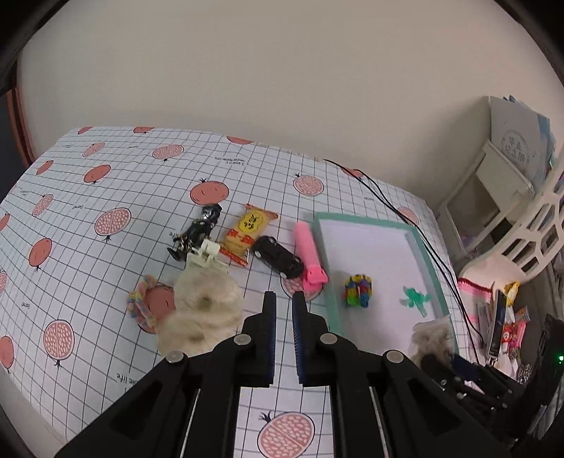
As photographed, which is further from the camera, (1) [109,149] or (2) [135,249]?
(1) [109,149]

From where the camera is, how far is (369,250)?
1.173ft

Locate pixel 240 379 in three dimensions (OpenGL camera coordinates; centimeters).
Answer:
(-1.3, -4.5, -6.1)

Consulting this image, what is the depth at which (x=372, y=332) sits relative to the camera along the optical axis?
0.270 metres

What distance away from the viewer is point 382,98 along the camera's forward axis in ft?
1.294

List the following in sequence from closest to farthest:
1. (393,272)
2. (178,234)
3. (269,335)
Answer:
1. (269,335)
2. (178,234)
3. (393,272)

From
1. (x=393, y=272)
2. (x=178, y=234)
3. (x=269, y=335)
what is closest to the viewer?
(x=269, y=335)

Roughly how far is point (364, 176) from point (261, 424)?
55.2 centimetres

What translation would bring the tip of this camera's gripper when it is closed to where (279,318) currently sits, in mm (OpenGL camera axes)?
(-1, -60, -130)

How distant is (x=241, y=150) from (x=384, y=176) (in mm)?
404

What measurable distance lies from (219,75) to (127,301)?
518 mm

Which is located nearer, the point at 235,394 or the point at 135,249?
the point at 235,394

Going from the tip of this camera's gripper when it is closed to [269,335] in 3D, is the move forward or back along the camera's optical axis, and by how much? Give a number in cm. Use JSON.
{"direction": "back", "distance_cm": 5.2}

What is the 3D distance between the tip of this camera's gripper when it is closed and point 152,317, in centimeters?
16.5

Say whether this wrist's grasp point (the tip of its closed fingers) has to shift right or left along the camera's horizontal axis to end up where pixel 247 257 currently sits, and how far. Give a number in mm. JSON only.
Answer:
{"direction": "left", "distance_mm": 44}

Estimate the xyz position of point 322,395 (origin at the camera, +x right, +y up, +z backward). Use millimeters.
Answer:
(50, -182, -210)

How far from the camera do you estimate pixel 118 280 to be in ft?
0.766

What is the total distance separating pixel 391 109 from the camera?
41.0 cm

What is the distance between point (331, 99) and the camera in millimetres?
427

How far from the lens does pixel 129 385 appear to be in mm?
164

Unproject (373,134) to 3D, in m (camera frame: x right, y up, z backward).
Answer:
(0.238, 0.279, -0.474)

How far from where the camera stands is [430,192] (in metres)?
0.557

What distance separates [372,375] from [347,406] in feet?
0.069

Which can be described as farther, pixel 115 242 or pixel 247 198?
pixel 247 198

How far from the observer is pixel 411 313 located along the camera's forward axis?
30.1 cm

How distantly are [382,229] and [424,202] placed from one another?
0.932ft

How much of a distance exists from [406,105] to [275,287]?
520 mm
